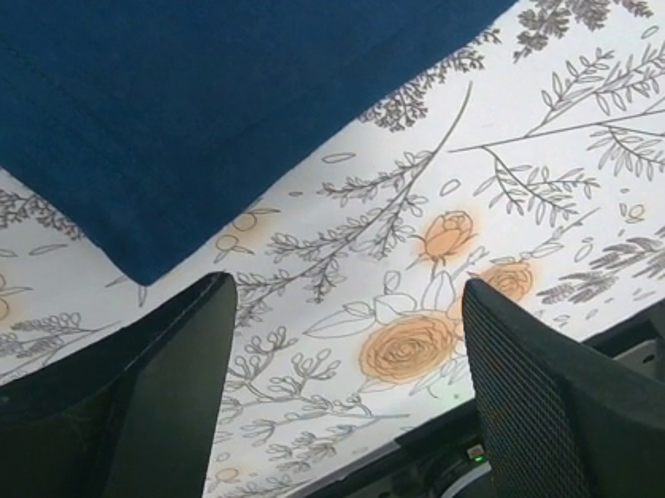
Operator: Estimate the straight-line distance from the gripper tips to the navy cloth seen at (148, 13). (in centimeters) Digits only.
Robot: 7.6
